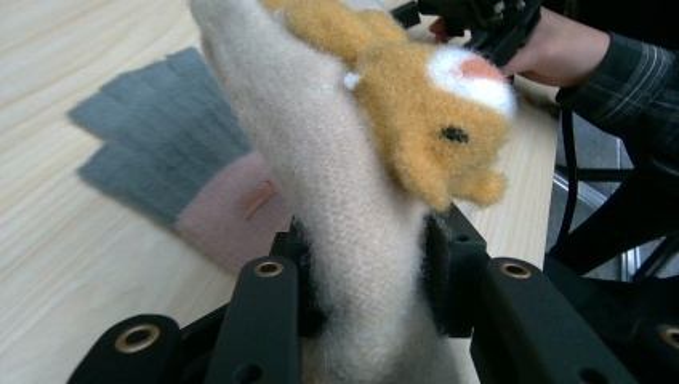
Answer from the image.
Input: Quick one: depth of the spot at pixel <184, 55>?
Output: 0.252 metres
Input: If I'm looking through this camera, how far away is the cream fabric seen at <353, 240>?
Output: 0.076 metres
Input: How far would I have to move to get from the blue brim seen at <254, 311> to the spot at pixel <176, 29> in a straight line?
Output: I don't see any blue brim in this image.
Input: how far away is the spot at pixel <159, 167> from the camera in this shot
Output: 0.208 metres
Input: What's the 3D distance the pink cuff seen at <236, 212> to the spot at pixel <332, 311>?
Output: 0.135 metres
